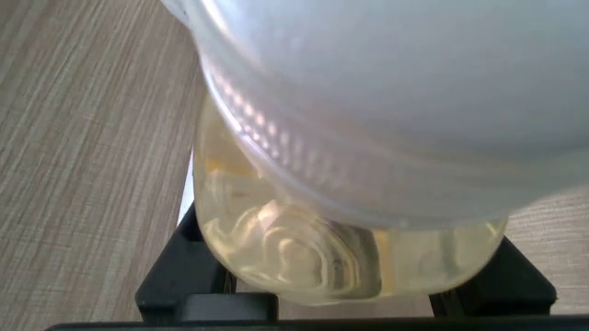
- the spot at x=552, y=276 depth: 0.230 m.
